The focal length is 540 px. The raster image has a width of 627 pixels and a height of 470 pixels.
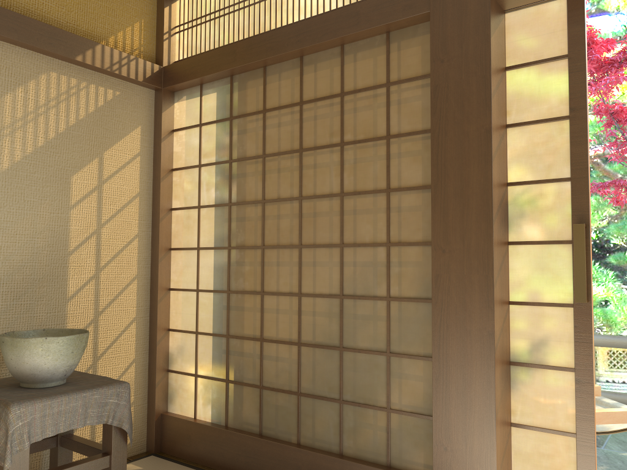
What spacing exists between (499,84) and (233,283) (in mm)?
1721

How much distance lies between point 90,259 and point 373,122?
173cm

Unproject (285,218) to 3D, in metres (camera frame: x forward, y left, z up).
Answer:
(2.87, 0.15, 0.09)

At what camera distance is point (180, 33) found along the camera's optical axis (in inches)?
136

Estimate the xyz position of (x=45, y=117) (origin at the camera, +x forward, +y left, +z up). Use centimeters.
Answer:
(285, 141, 62)

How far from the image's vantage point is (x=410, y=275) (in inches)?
95.6

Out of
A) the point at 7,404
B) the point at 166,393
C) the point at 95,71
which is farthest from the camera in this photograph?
the point at 166,393

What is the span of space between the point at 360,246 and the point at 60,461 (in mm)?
1792

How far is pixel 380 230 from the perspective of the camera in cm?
253

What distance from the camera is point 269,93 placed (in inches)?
117

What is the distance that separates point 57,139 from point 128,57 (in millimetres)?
664

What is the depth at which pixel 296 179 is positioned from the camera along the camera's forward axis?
2.84 meters

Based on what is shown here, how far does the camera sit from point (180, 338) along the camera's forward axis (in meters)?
3.30

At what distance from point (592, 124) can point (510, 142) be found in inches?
243

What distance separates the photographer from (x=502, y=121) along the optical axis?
7.43ft

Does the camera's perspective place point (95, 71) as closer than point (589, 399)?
No

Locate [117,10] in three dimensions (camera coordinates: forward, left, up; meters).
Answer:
(3.22, 1.16, 1.33)

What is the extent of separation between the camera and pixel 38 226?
2.80 meters

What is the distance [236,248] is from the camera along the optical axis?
10.0 ft

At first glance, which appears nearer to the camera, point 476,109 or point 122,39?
point 476,109

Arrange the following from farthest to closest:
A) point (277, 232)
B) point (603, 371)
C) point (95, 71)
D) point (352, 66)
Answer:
1. point (603, 371)
2. point (95, 71)
3. point (277, 232)
4. point (352, 66)

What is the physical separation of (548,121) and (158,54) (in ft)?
7.79

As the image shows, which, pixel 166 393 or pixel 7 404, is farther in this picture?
pixel 166 393
